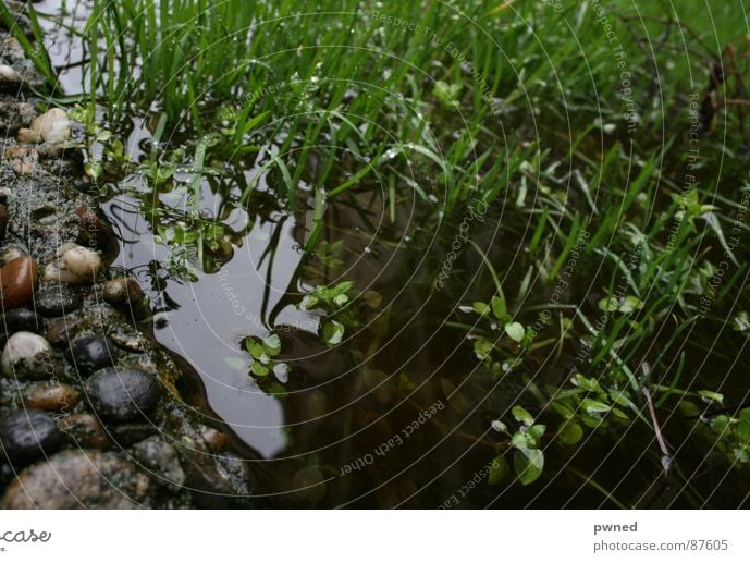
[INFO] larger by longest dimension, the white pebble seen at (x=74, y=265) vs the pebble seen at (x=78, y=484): The pebble.
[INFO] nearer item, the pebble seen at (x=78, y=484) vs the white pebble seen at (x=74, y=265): The pebble.
